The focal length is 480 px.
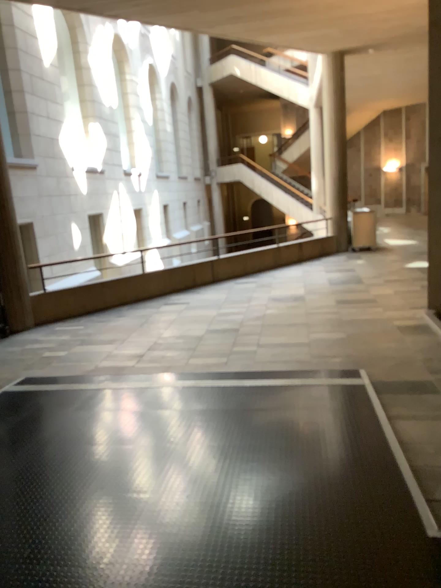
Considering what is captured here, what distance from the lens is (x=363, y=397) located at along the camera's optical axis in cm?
402

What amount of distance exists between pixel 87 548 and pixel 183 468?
2.64 feet

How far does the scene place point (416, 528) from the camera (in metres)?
2.33

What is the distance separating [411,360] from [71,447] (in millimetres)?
3334

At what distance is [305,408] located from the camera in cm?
381

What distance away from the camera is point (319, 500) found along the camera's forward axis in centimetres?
257

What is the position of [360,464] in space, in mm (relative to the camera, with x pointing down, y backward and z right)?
(1077, -2926, 861)

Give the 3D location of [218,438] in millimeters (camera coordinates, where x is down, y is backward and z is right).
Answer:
(1057, -3352, -9)

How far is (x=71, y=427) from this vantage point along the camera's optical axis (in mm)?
3693

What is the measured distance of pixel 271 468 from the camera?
2.93 metres

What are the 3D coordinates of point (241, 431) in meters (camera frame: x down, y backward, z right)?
(1.03, -3.44, 0.16)

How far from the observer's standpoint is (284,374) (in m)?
4.61

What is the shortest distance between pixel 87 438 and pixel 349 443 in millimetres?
1858

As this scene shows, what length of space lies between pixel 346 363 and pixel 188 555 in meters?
3.02

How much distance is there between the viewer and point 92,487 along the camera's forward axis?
2.85m

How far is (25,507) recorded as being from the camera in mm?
2701
